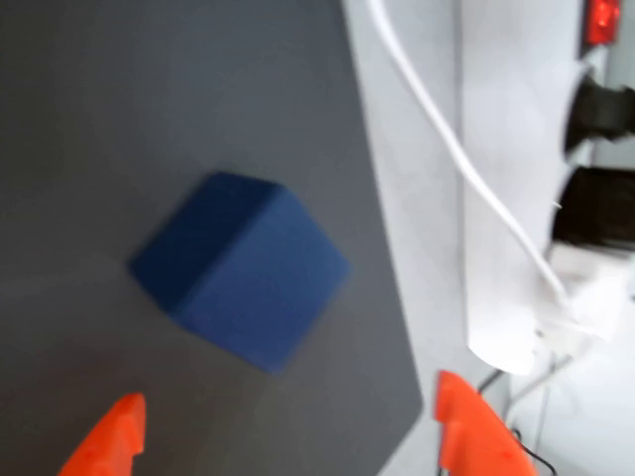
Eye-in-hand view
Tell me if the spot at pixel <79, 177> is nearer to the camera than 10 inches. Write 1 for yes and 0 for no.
1
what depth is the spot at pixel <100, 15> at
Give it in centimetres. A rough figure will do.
The spot at pixel <100, 15> sits about 12 centimetres away.
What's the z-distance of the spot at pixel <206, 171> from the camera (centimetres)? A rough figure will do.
Its depth is about 15 centimetres.
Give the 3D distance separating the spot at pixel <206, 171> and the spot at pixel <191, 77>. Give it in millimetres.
Best guess: 37 millimetres.
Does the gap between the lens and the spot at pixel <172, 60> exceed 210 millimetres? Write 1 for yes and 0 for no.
0
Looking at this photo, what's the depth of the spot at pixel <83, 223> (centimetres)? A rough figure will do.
Its depth is about 12 centimetres.
